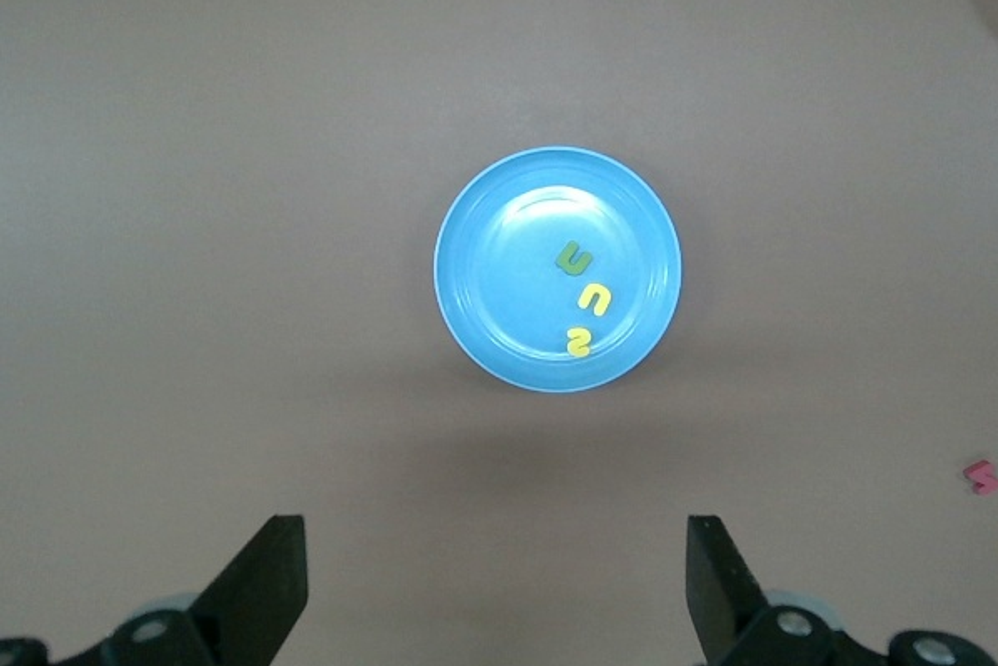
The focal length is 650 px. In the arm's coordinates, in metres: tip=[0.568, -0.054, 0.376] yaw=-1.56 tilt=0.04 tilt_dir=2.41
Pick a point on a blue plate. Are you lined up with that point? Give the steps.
Blue plate: at (558, 259)
Going straight down, the gripper lands at: (540, 305)
Gap right in the image: about 0.014 m
Gap up in the image: about 0.039 m
Image right, in the arm's axes = (cos(yaw), sin(yaw)) = (cos(-1.56), sin(-1.56)) = (0.011, -1.000)
Image up, in the arm's axes = (-sin(yaw), cos(yaw)) = (1.000, 0.011)
Move = gap right * image right + gap up * image up = 0.014 * (0.011, -1.000) + 0.039 * (1.000, 0.011) = (0.039, -0.014) m
New position = tip + move = (0.568, -0.054) + (0.039, -0.014) = (0.607, -0.068) m
Length of the move = sqrt(0.039^2 + (-0.014)^2) = 0.041 m
Lined up (within 0.02 m)? 0.041 >= 0.02, so no
